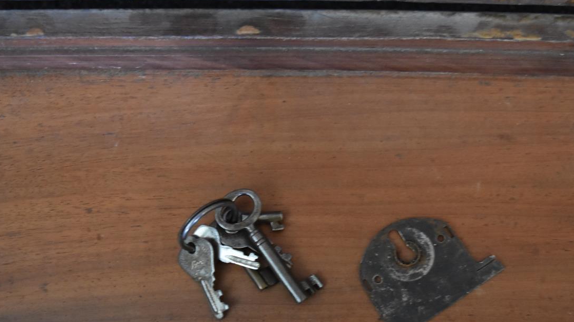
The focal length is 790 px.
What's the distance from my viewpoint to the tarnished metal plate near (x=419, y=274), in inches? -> 13.2 in
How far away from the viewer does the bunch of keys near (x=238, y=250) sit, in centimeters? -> 33.0 cm
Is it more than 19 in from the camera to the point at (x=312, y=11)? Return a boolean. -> False
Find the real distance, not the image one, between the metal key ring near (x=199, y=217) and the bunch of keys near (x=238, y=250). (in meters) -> 0.022 m
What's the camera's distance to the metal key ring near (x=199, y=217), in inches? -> 12.7 in
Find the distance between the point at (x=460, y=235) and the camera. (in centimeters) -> 33.8 cm
